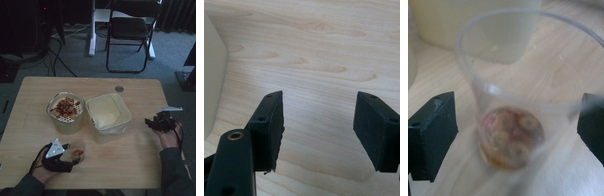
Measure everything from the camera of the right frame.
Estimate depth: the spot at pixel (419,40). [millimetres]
Somewhere near 251mm.
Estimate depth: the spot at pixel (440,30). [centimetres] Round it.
Depth: 23cm.
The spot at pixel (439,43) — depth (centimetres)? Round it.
Somewhere near 24cm.
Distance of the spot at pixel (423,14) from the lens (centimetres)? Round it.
Roughly 22cm from the viewpoint.
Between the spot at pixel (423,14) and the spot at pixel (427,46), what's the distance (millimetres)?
That's roughly 42mm.
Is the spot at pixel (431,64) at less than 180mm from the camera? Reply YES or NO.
NO
